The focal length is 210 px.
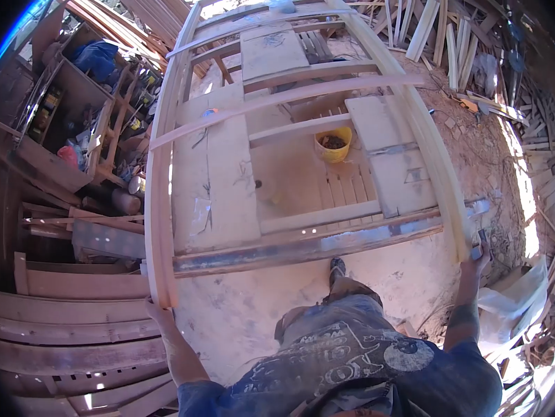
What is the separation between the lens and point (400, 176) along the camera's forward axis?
590 mm

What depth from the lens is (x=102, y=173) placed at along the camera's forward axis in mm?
1335

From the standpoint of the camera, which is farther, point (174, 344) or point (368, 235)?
point (368, 235)

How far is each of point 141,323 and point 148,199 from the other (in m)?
1.355

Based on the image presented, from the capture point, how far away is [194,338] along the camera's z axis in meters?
1.438

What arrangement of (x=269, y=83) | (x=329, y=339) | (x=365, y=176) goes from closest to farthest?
(x=329, y=339) → (x=269, y=83) → (x=365, y=176)

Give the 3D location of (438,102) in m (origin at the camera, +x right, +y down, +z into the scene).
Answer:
(1.480, -1.003, 1.379)

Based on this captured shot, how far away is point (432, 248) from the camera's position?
120.3cm

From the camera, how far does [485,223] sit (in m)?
1.134

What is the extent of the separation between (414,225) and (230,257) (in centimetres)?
56.5

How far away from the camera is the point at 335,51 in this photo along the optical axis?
1785 mm

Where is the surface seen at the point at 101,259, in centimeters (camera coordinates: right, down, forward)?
(-146.4, 40.1, 127.5)

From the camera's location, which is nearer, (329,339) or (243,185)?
(329,339)

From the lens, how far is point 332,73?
834 millimetres

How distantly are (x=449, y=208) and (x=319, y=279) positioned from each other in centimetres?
97.8

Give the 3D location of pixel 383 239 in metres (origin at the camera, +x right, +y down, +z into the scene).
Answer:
(0.303, 0.086, 0.556)

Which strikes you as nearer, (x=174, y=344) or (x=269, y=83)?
(x=174, y=344)

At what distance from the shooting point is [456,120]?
131.0 centimetres

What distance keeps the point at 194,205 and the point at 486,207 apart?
108.9 centimetres

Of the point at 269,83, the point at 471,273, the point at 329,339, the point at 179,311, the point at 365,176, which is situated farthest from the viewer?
the point at 179,311

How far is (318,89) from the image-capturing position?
606 millimetres

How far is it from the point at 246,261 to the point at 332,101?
90.2cm

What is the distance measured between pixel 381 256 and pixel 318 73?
116.4 centimetres
